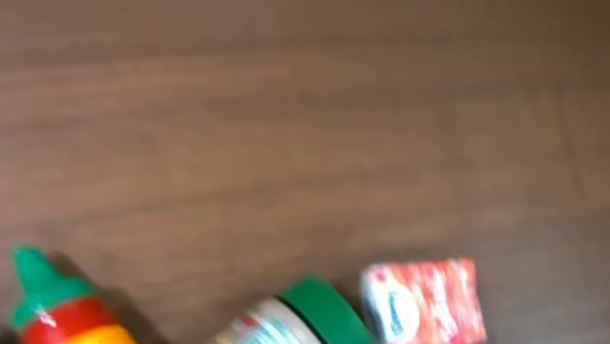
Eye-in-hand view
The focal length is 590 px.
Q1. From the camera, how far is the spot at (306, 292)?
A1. approximately 31.0 cm

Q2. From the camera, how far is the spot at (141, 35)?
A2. approximately 40.8 cm

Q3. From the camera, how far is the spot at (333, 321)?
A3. approximately 29.8 cm

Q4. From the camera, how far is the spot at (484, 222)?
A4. approximately 41.1 cm

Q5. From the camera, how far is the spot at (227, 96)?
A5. approximately 40.4 cm

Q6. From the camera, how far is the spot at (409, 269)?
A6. approximately 35.7 cm

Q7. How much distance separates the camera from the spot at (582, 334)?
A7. approximately 39.5 cm

